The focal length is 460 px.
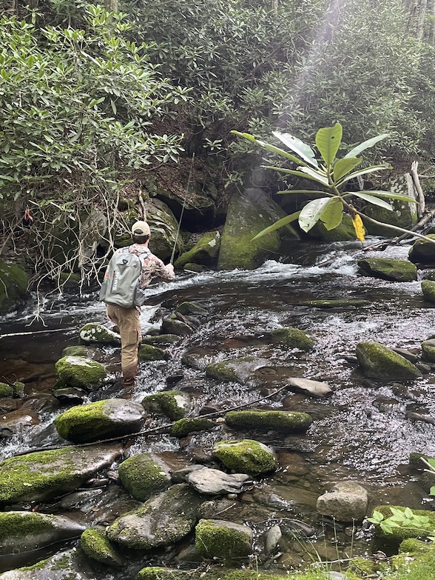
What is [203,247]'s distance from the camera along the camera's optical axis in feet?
41.0

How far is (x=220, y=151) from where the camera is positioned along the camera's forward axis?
14.4m

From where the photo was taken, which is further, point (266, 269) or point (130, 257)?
point (266, 269)

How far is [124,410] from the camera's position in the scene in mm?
5291

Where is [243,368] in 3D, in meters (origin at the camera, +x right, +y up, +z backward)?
(0.39, -1.15, -6.68)

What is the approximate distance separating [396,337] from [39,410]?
18.2 ft

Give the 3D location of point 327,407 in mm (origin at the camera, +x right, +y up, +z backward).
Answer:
(1347, -1444, -5559)

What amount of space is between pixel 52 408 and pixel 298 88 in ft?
37.8

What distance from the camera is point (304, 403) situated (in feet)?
18.7

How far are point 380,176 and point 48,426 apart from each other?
46.9ft

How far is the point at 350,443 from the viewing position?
479cm

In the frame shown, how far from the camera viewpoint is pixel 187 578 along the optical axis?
10.2 feet

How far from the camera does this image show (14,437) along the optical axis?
17.5ft

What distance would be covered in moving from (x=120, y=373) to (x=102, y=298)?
1.26 meters

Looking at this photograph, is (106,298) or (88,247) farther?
(88,247)

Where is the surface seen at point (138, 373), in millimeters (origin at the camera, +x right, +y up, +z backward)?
(-1186, -1262, -6863)

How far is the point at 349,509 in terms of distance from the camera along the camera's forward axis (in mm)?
3642

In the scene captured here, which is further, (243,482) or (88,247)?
(88,247)

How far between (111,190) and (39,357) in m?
3.23

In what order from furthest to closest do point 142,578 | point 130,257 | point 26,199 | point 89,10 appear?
point 89,10, point 26,199, point 130,257, point 142,578

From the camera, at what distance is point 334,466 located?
14.5ft

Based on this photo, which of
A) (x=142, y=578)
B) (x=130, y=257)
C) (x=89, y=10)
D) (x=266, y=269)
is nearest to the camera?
(x=142, y=578)

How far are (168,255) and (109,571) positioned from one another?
9023mm
